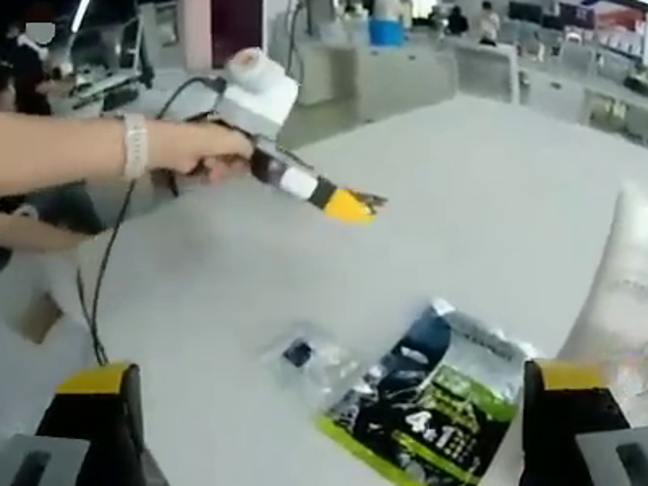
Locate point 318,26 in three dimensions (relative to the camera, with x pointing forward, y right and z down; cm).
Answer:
(301.3, -6.8, -219.7)

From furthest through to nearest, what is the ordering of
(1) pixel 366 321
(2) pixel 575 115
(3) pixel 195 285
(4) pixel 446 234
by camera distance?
(2) pixel 575 115
(4) pixel 446 234
(3) pixel 195 285
(1) pixel 366 321

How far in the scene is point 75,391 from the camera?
0.252 feet

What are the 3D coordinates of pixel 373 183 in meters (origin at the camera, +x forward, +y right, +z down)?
(0.510, 0.074, -0.089)

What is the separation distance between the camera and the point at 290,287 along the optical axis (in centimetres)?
34.2

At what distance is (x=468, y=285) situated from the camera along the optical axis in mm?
320

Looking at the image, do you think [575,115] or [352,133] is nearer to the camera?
[352,133]

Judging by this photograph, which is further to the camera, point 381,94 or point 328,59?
point 328,59

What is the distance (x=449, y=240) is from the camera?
383 millimetres

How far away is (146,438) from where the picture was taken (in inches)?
8.20

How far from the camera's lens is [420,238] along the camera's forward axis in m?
0.39

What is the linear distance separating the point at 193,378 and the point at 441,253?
28.0 cm

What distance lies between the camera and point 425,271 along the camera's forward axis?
0.34 m

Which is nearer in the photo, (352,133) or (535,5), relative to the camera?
(352,133)

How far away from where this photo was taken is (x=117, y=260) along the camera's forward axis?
395mm

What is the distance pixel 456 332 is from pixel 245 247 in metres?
0.25

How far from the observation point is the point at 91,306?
0.33 m

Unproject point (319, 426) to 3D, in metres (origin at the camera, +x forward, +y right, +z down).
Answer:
(0.220, -0.003, 0.131)

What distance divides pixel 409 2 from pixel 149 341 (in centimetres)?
522.3

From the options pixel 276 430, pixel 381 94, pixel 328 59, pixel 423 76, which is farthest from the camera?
pixel 328 59

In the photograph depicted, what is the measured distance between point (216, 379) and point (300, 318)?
9.4 centimetres

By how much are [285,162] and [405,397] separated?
0.24 m

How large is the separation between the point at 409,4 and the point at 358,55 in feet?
7.54
